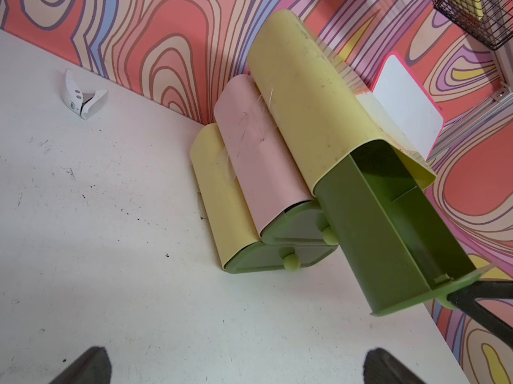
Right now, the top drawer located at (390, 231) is 13.9 centimetres from the gripper tips.
